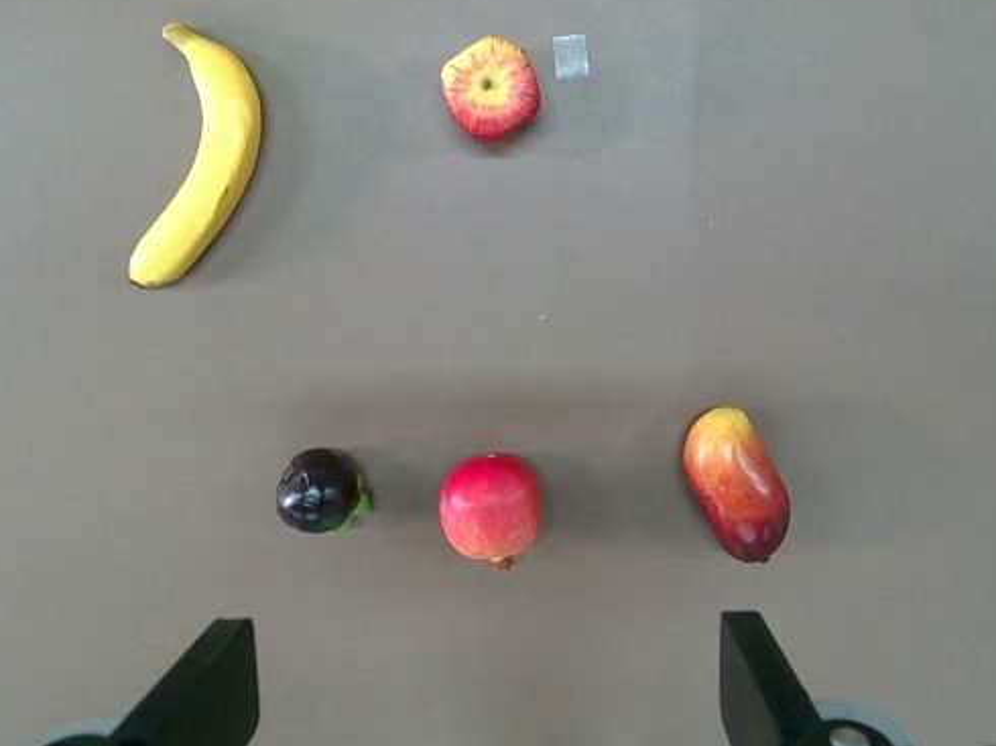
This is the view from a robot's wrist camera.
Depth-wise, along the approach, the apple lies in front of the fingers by 377 millimetres.
